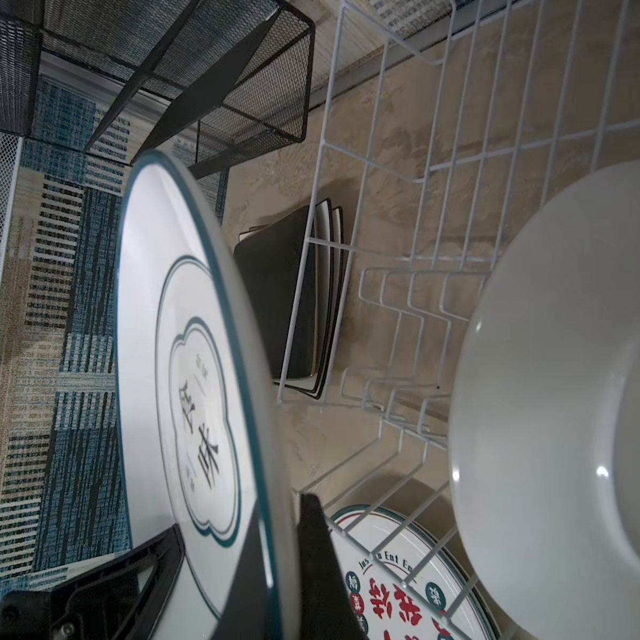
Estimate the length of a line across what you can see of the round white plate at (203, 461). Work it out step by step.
True size ~ 11.3 cm
Edges: (167, 155), (223, 610)
Size in the image = sqrt((223 - 167)**2 + (610 - 155)**2) = 458 px
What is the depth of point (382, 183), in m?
0.407
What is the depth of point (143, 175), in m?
0.150
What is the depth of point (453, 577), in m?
0.283
